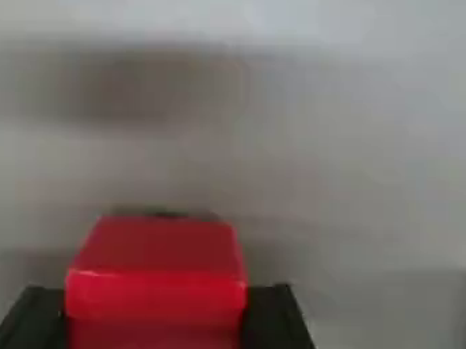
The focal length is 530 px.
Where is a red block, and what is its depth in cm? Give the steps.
Location: (156, 284)
Edges: (71, 319), (237, 326)
Span in pixels = √((237 - 71)² + (326 - 319)²) = 166 px
Actual span ≈ 4.0 cm
Depth = focal length × actual span / span in pixels = 530 × 4.0 / 166 = 12.8 cm
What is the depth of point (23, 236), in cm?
20.2
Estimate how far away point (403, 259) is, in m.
0.207
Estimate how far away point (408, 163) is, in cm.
20.0
